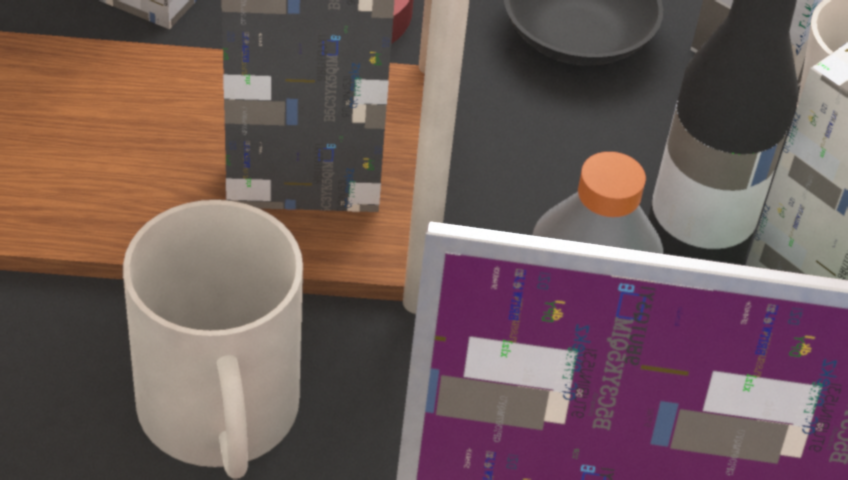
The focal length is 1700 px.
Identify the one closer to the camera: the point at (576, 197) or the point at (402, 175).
The point at (576, 197)
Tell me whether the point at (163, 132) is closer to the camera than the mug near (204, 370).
No
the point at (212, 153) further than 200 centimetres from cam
No
